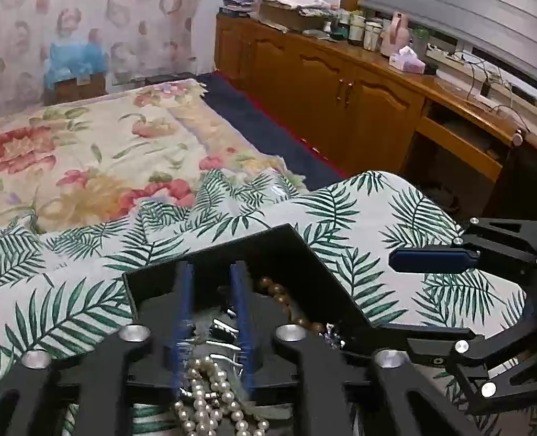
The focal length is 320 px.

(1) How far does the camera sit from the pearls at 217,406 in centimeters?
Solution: Approx. 17.6 cm
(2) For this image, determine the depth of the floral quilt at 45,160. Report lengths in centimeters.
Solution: Approx. 75.9 cm
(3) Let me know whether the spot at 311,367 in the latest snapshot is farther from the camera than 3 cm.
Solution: Yes
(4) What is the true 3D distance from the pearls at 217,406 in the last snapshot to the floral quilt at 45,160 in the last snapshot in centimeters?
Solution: Approx. 89.2 cm
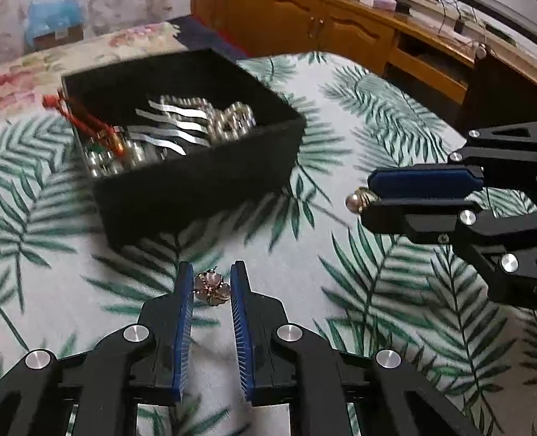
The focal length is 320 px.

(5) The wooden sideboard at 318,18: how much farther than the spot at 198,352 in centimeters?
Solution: Approx. 113.5 cm
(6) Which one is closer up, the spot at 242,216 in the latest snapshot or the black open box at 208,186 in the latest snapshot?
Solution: The black open box at 208,186 in the latest snapshot
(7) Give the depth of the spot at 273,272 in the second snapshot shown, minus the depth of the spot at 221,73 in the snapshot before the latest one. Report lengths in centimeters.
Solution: -188.1 cm
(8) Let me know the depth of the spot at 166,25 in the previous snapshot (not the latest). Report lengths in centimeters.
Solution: Approx. 166.6 cm
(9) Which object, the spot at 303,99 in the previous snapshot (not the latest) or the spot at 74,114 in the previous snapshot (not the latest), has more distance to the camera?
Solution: The spot at 303,99 in the previous snapshot (not the latest)
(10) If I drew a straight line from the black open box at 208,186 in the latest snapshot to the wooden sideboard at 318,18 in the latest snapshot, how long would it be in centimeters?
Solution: Approx. 144.7 cm
